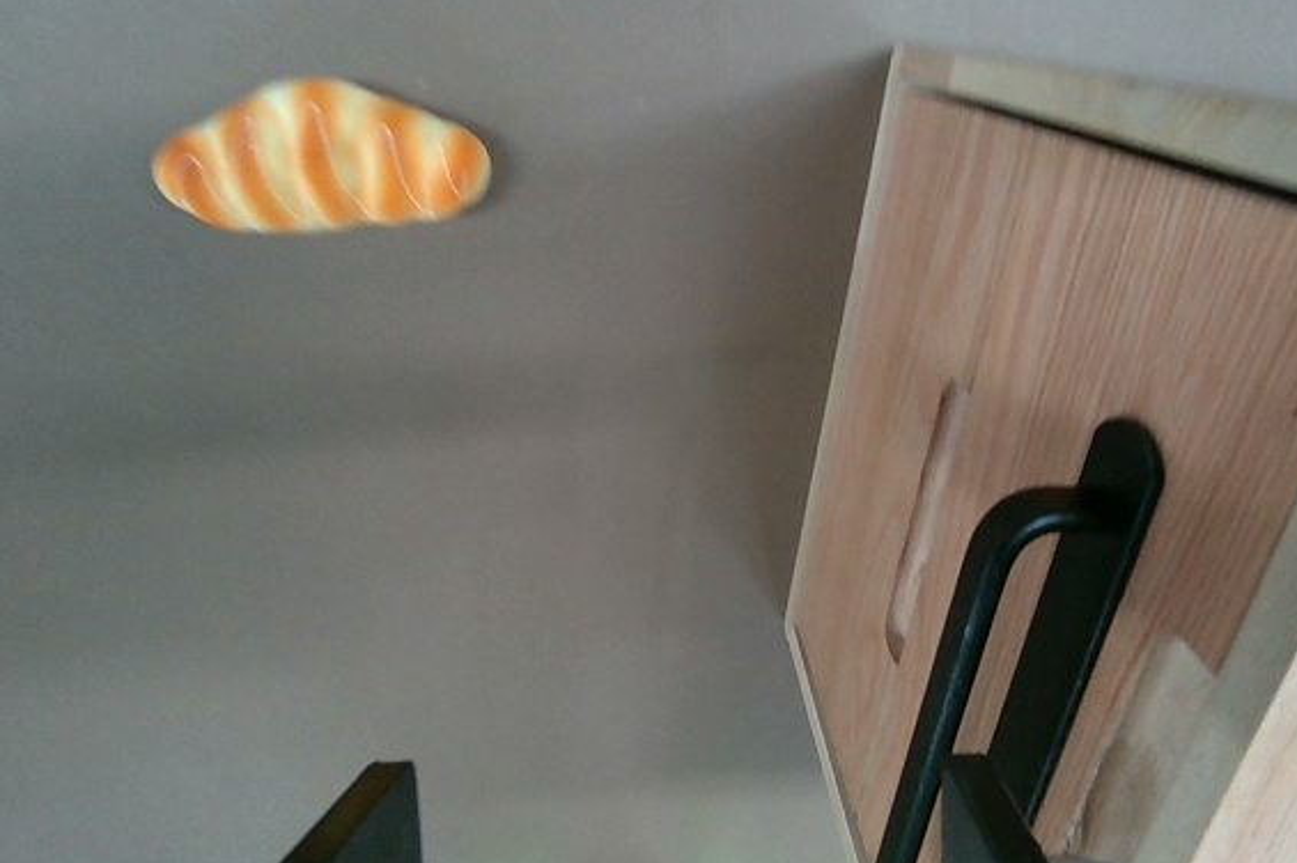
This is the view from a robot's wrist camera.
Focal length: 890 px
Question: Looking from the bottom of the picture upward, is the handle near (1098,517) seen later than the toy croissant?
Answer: no

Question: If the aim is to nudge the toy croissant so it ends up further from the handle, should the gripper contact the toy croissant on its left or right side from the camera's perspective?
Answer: right

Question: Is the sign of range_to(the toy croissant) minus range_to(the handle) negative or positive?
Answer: positive

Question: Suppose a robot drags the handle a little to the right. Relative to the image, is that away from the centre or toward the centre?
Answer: away from the centre

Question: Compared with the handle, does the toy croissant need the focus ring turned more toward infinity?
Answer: yes

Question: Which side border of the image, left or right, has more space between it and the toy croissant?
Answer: right

